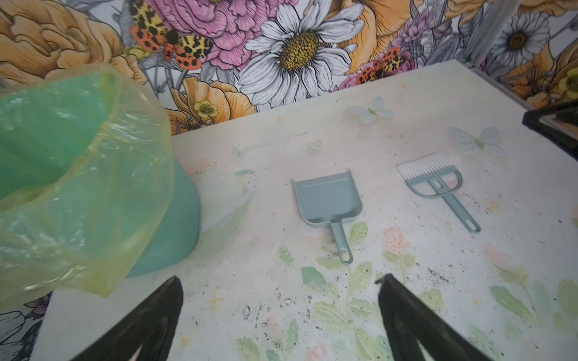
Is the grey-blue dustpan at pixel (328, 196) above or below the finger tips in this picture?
above

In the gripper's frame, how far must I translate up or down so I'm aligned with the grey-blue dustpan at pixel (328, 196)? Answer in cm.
14.4 centimeters down

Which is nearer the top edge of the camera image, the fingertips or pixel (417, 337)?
the fingertips

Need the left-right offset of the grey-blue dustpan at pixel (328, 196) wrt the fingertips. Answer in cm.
10.2 centimeters to the right

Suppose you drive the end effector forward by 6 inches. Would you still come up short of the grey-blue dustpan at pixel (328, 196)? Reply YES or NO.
YES

